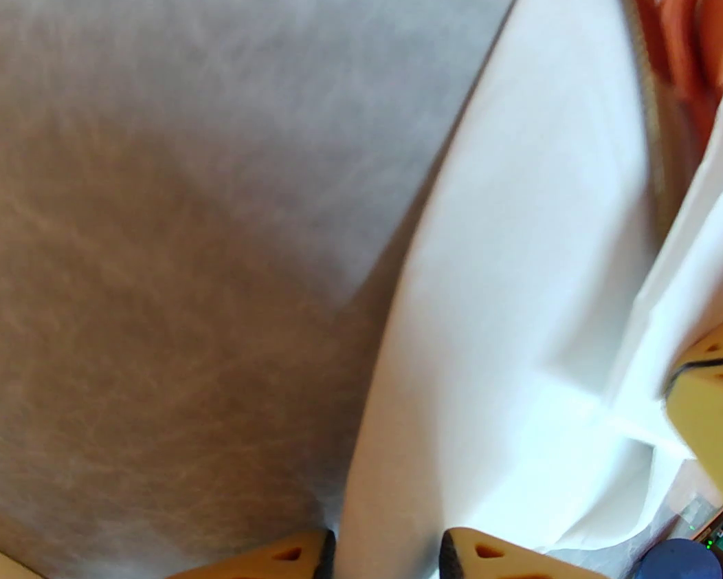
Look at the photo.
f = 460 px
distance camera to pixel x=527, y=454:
104 millimetres
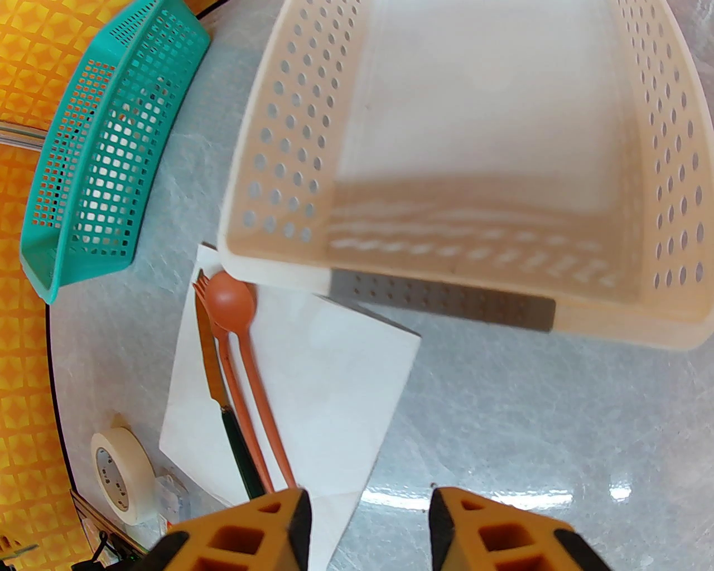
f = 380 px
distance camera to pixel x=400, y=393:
211 millimetres
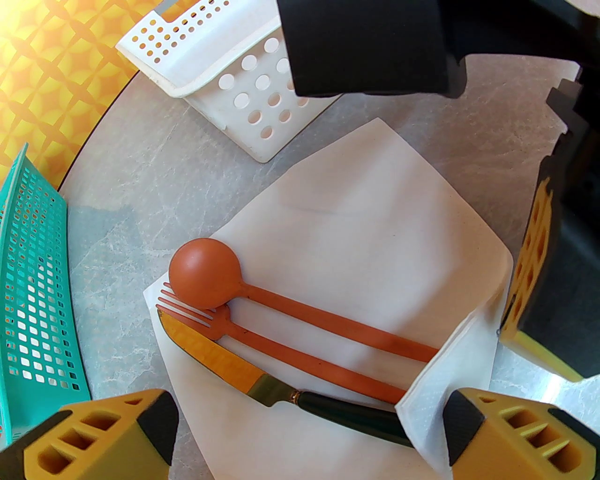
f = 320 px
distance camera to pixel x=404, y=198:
155 millimetres
